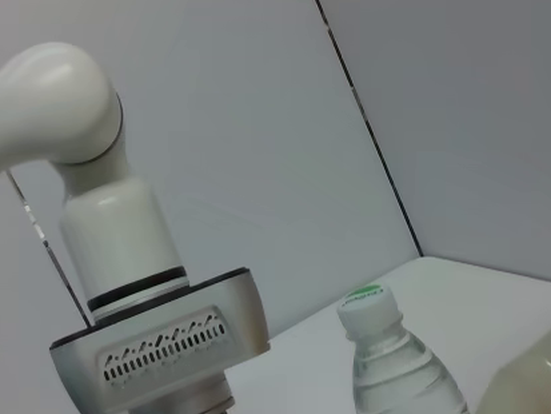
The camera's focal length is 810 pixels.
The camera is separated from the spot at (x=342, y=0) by 91.3 cm.
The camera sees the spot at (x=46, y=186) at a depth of 88.8 cm.
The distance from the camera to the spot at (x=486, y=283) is 85.6 cm.
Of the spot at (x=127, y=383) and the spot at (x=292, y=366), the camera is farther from the spot at (x=292, y=366).
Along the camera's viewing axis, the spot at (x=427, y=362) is 43.9 cm out.
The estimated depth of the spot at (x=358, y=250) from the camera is 100.7 cm.
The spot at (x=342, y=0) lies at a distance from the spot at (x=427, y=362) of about 57.0 cm.
